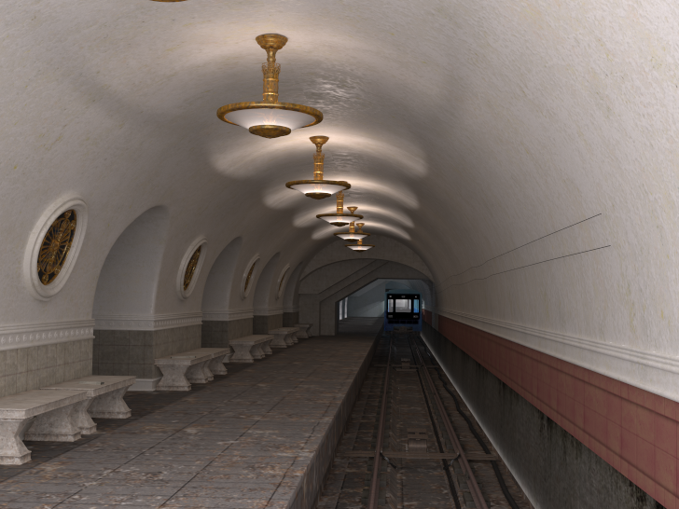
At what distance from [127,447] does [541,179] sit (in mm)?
4861

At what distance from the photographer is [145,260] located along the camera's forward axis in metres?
13.4

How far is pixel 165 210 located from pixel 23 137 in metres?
5.00

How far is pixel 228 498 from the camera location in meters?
6.32

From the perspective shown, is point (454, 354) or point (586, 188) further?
point (454, 354)

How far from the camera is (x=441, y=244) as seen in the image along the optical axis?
20189mm

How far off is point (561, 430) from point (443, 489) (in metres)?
3.39

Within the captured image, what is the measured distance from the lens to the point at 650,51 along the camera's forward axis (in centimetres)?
393

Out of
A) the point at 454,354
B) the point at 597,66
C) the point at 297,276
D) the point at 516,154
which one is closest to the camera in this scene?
the point at 597,66

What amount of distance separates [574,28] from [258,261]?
679 inches

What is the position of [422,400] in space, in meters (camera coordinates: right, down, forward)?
(2.22, 3.88, 21.92)

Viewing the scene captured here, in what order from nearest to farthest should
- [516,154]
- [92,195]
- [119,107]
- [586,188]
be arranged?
[586,188]
[516,154]
[119,107]
[92,195]

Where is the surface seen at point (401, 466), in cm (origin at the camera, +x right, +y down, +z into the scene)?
(100, 340, 1322)

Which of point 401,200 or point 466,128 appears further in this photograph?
point 401,200

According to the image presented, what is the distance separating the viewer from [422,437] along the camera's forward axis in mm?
14063

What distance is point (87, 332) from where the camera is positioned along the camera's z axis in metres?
10.6

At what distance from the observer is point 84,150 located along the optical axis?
8640mm

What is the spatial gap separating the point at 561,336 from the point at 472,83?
2.75m

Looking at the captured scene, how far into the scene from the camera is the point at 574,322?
7.59 m

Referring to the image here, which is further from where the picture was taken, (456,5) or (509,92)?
(509,92)

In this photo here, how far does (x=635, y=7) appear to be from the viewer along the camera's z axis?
3.80 metres

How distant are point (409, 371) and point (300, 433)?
21606mm

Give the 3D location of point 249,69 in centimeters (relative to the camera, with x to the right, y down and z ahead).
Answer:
(-96, -198, 886)
